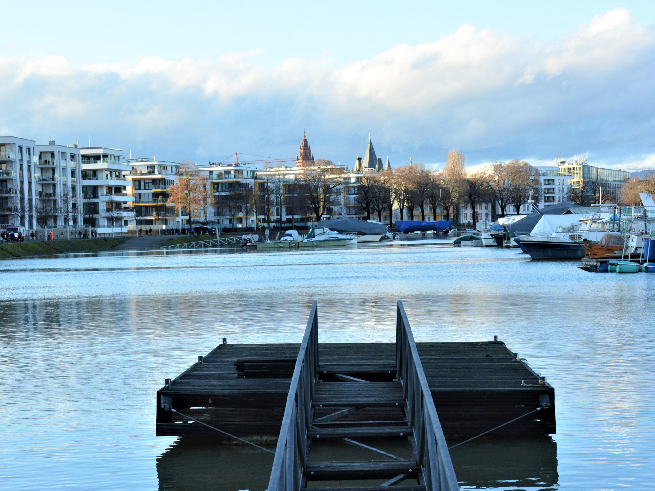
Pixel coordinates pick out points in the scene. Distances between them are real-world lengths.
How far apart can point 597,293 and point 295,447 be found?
2516 cm

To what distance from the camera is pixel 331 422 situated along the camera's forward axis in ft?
32.4

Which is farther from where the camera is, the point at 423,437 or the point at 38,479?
the point at 38,479

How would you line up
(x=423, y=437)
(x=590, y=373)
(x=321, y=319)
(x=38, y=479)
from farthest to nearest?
(x=321, y=319), (x=590, y=373), (x=38, y=479), (x=423, y=437)

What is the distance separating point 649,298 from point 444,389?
19.9 meters

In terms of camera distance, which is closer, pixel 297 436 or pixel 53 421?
pixel 297 436

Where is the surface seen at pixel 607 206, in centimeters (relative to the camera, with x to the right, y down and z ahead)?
(1934, -273, 5880)

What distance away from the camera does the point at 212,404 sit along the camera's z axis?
10461mm

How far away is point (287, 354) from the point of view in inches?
547

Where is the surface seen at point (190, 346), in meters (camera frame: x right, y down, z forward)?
(-2.90, 2.13, 18.16)

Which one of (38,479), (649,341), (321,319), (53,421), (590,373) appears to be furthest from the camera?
(321,319)

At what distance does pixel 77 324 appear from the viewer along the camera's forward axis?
23.5m

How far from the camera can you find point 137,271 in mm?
52817

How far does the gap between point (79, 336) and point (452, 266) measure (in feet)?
111

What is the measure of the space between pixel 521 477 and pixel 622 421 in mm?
2400

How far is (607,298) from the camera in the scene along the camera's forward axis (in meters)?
28.0

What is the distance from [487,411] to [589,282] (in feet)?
89.0

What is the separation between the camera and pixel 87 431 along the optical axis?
35.7 feet

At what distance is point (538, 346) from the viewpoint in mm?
16979

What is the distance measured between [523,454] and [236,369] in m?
4.52

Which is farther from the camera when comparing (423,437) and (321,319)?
(321,319)

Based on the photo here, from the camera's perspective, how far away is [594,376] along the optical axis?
535 inches

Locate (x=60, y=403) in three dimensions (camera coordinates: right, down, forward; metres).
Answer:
(-3.89, 2.30, 12.56)
